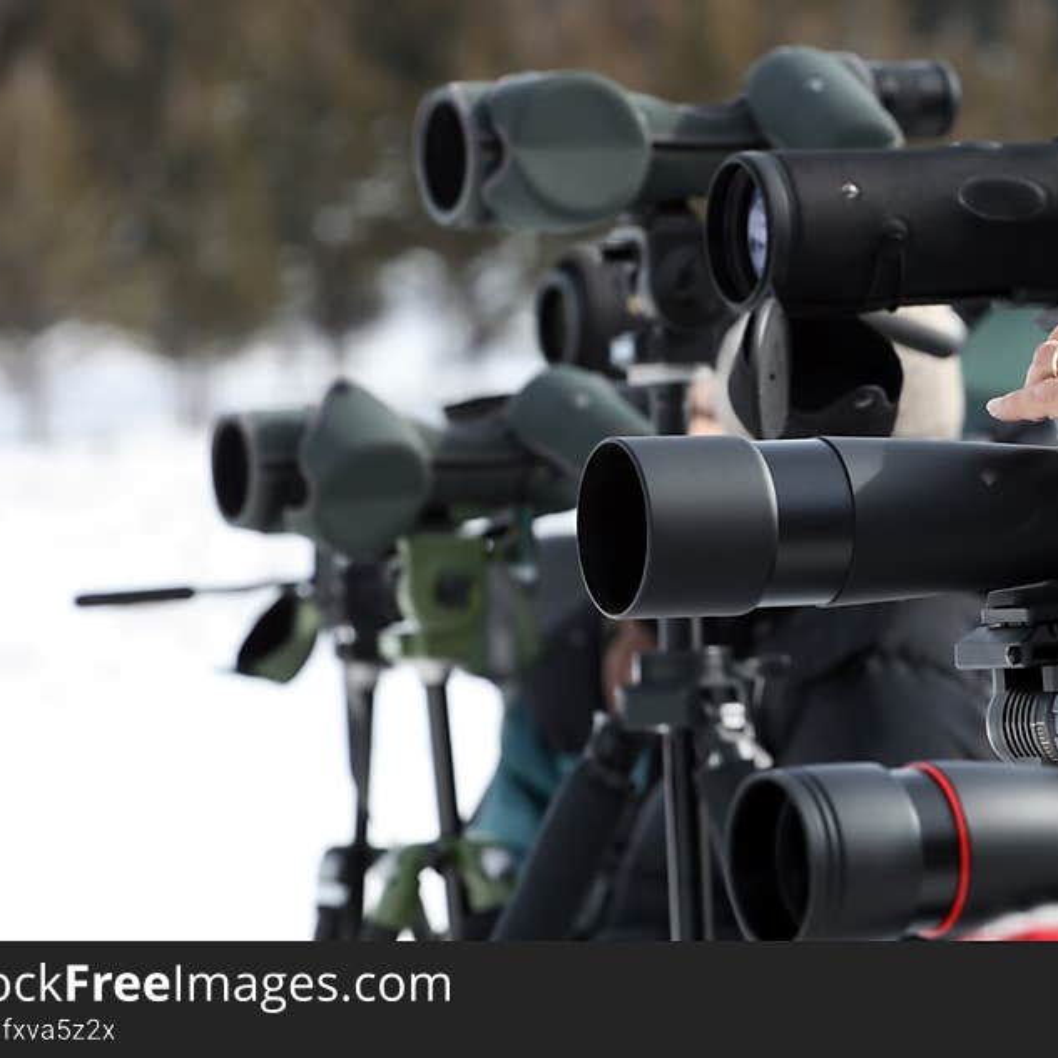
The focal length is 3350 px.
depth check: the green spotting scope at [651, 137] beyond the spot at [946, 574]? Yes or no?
Yes.
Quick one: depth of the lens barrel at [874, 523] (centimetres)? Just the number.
172.4
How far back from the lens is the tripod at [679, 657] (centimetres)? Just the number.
244.6
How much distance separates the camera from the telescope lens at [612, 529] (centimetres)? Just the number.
173.1
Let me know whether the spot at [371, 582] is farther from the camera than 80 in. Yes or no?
Yes.
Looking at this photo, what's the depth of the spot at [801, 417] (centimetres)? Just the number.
196.7
